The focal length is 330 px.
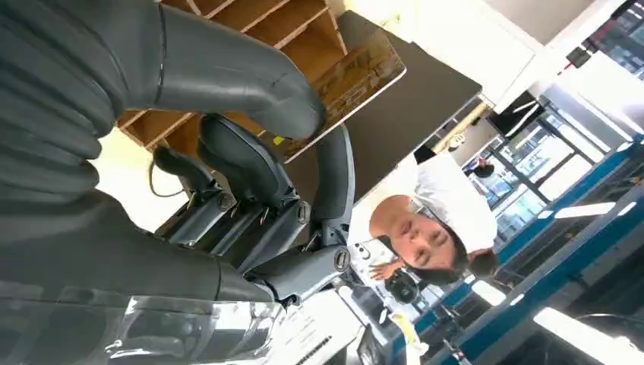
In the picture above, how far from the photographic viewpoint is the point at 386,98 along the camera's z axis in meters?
0.386

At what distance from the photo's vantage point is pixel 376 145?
14.45 inches

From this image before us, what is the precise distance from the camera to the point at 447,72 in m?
0.365

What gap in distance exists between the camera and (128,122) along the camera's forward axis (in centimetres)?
26.0

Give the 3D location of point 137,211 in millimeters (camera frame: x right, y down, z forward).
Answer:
(-290, 41, 510)

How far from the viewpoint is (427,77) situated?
0.374 meters

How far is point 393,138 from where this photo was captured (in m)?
0.363

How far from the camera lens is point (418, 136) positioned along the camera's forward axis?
351 mm

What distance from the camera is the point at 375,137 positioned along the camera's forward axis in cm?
37.2

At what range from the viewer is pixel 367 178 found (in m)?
0.356
